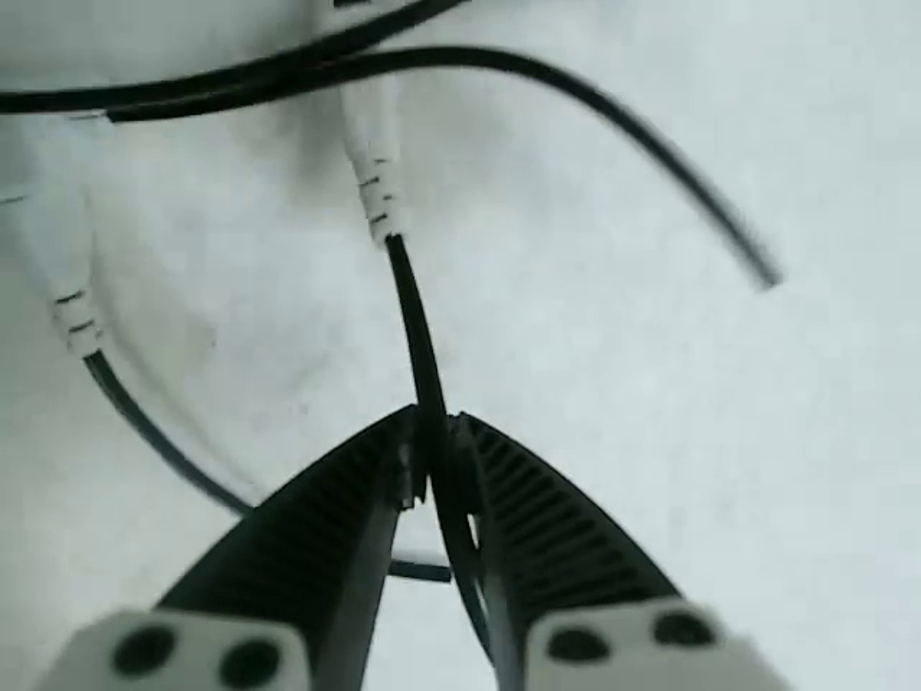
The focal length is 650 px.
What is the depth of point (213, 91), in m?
0.139
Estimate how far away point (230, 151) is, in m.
0.144
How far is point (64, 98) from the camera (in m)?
0.139
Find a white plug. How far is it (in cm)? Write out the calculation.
Pixel: (46, 151)
Edges: (50, 308), (51, 117)
Size in pixels = √((51 - 50)² + (308 - 117)²) = 191 px
Physical size ≈ 4.6 cm
Depth = focal length · physical size / size in pixels = 650 · 4.6 / 191 = 15.7 cm
